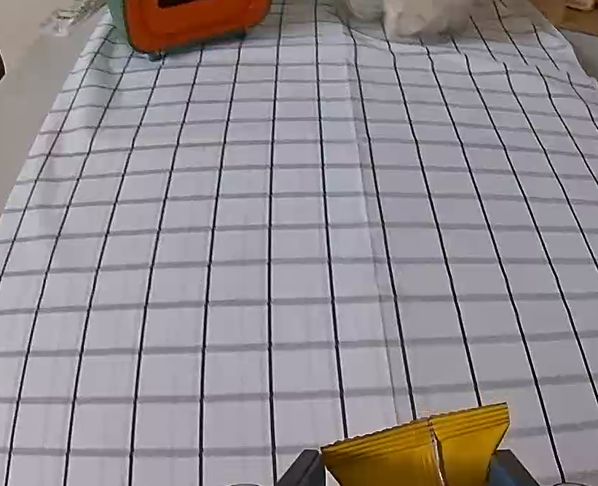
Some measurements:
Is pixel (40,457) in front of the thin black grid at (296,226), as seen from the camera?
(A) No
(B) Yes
(B) Yes
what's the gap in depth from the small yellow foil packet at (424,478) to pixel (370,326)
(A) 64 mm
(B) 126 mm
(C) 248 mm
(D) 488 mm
(C) 248 mm
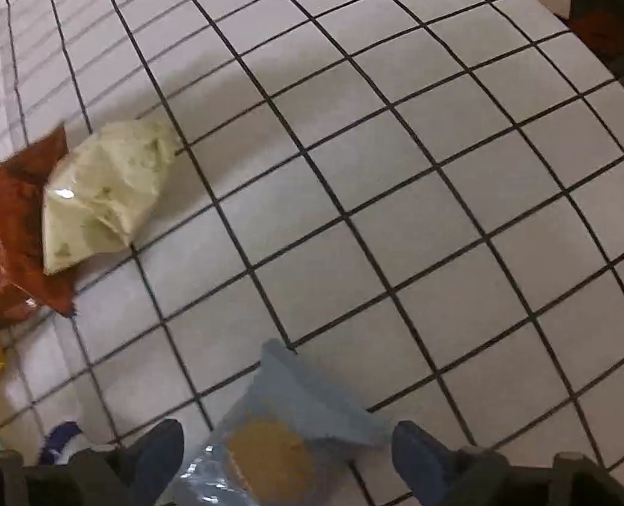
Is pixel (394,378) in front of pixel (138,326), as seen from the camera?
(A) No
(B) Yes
(B) Yes
